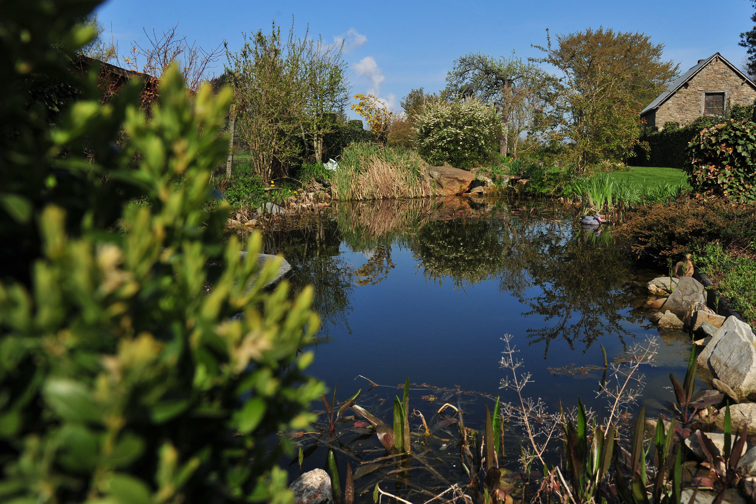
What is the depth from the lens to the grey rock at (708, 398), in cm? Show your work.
Edges: (691, 399), (723, 396)
Real size parallel to the image plane ≈ 20.6 cm
Size in pixels = √((723 - 691)² + (399 - 396)²) = 32 px
Focal length ≈ 480 px
Distance from the camera = focal length × real size / size in pixels = 480 × 20.6 / 32 = 309.0 cm
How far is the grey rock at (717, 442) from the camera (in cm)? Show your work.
Edges: (686, 445), (748, 445)
Real size parallel to the image plane ≈ 34.6 cm
Size in pixels = 748 - 686 = 62 px
Distance from the camera = focal length × real size / size in pixels = 480 × 34.6 / 62 = 267.9 cm
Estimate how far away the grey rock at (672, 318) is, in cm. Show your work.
Edges: (657, 323), (683, 323)
Real size parallel to the image plane ≈ 26.6 cm
Size in pixels = 683 - 657 = 26 px
Distance from the camera = focal length × real size / size in pixels = 480 × 26.6 / 26 = 491.1 cm
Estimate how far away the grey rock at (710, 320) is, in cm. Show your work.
Edges: (692, 323), (725, 317)
Real size parallel to the image plane ≈ 32.5 cm
Size in pixels = √((725 - 692)² + (323 - 317)²) = 34 px
Distance from the camera = focal length × real size / size in pixels = 480 × 32.5 / 34 = 458.8 cm
